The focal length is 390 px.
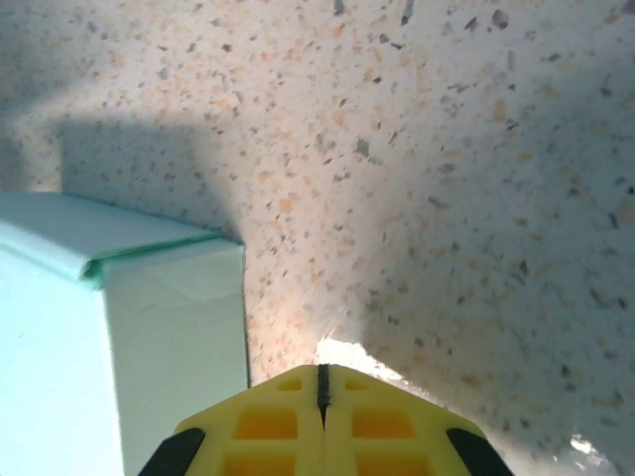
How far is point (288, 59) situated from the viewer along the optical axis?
9.4cm

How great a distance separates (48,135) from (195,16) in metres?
0.103

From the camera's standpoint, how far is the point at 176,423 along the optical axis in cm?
10.9

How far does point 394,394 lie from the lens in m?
0.074

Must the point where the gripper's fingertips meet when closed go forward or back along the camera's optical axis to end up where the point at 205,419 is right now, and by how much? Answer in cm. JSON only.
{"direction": "back", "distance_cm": 2.8}

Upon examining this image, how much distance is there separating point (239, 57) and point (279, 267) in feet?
0.189

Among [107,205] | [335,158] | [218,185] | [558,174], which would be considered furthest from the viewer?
[107,205]

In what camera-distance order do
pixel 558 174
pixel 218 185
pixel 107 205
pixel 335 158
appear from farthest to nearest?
pixel 107 205 → pixel 218 185 → pixel 335 158 → pixel 558 174

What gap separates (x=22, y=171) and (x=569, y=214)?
0.224 meters

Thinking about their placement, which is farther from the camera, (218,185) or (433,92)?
(218,185)

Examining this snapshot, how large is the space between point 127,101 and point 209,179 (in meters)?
0.045

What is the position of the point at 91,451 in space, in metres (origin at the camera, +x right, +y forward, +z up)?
(-0.063, 0.107, -0.058)

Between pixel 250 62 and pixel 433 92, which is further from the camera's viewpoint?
pixel 250 62

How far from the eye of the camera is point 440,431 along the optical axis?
0.199ft

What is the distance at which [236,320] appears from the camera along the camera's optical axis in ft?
0.396

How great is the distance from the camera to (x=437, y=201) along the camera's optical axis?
82 mm

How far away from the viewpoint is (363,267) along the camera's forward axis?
3.77 inches

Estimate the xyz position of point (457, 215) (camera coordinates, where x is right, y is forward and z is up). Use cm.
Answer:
(2.9, 8.1, 0.5)

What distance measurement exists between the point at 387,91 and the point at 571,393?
0.236 ft

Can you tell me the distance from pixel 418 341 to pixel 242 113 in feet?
0.245

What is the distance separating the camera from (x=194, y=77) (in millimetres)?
112

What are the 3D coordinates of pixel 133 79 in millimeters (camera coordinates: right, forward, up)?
(-61, 127, 53)

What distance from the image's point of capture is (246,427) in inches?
2.74

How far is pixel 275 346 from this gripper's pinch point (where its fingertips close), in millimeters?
29

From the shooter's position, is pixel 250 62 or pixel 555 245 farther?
pixel 250 62

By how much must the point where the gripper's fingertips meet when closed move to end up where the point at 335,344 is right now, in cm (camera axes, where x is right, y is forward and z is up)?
(0.3, 1.3, 0.7)

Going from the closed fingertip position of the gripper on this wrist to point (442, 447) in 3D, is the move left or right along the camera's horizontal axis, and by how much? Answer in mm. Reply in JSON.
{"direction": "right", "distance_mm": 17}
